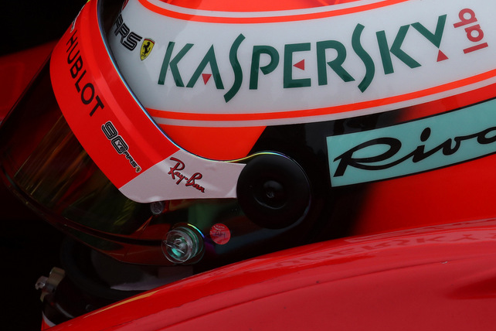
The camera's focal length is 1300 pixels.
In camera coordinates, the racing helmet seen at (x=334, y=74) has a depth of 0.645 meters.
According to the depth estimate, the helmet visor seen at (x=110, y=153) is 0.664 meters from the camera.
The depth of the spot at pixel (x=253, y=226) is 0.662 meters.
